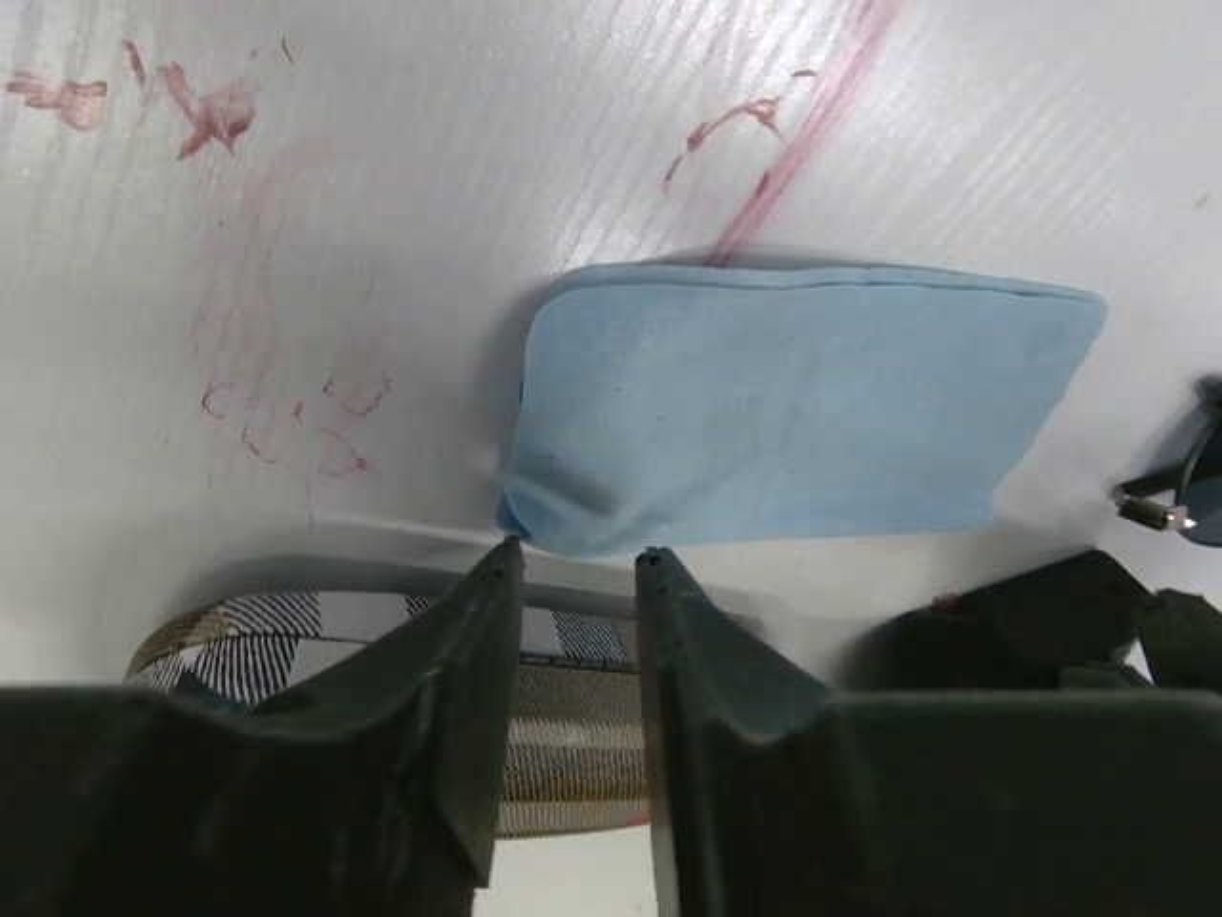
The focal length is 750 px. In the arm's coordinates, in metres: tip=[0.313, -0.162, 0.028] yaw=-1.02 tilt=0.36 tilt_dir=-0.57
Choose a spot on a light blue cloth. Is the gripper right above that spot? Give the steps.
Light blue cloth: pixel (707, 405)
Going straight down, the gripper lands at: (570, 527)
Gap right in the image ~ 0.030 m
Gap up in the image ~ 0.022 m
Image right, in the arm's axes = (cos(yaw), sin(yaw)) = (cos(-1.02), sin(-1.02)) = (0.523, -0.852)
Image up, in the arm's axes = (-sin(yaw), cos(yaw)) = (0.852, 0.523)
Move = gap right * image right + gap up * image up = 0.030 * (0.523, -0.852) + 0.022 * (0.852, 0.523) = (0.034, -0.014) m
New position = tip + move = (0.313, -0.162) + (0.034, -0.014) = (0.347, -0.176) m
Length of the move = sqrt(0.034**2 + (-0.014)**2) = 0.037 m
Lined up (within 0.02 m)? 0.037 >= 0.02, so no
